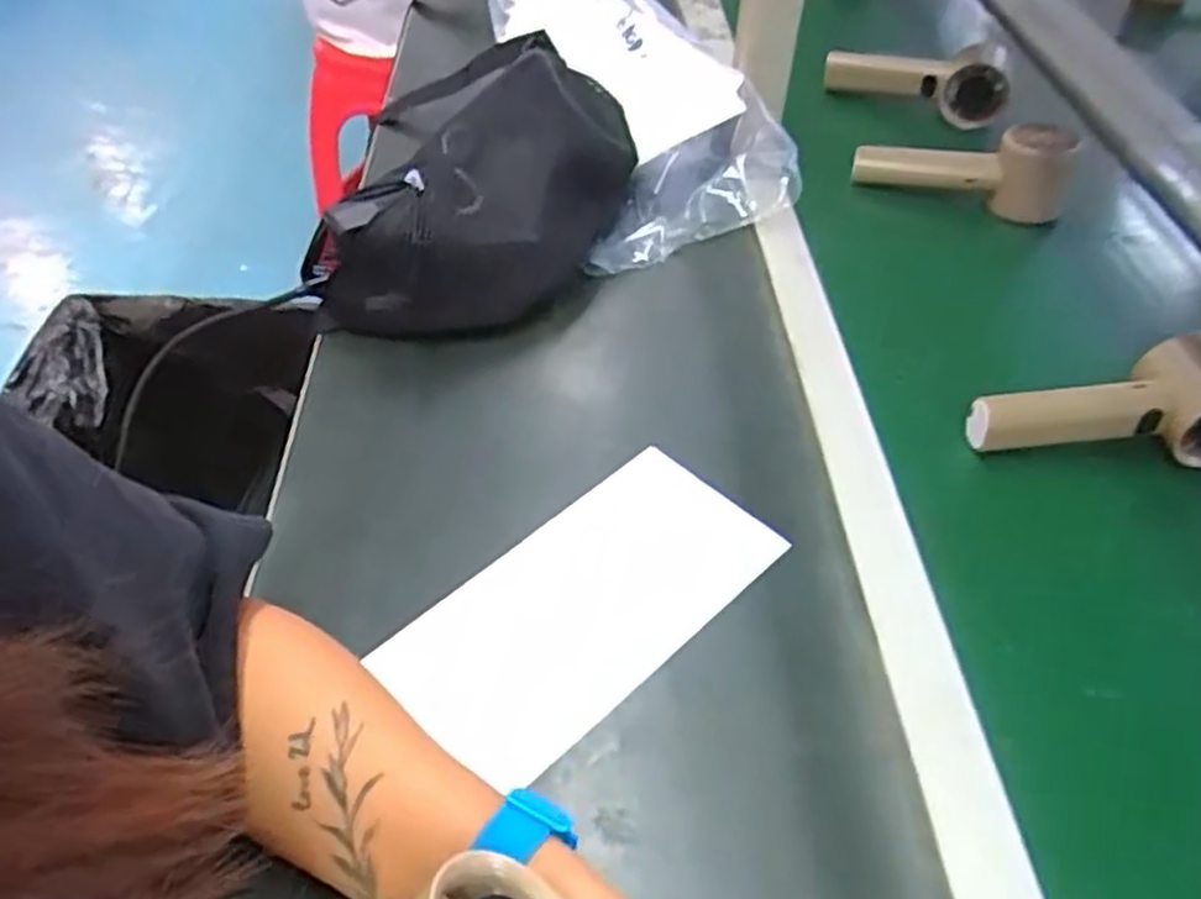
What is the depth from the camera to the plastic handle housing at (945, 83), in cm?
81.3
